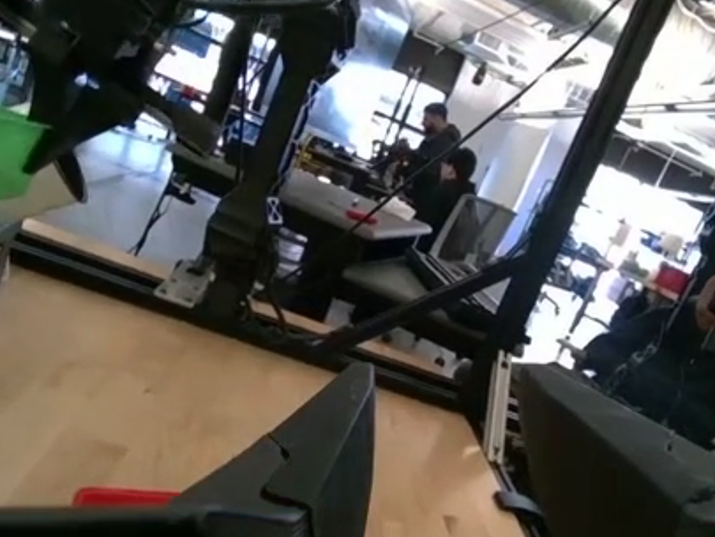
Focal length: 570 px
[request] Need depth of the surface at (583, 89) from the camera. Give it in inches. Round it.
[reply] 181 in or so.
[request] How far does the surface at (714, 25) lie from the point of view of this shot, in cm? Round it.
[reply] 401 cm from the camera.
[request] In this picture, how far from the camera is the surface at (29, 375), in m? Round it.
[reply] About 0.50 m.
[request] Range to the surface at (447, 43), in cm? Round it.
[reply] About 502 cm from the camera.
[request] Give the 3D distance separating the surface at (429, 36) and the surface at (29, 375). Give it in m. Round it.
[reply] I get 5.11 m.
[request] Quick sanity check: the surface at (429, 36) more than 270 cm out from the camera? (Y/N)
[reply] Y.
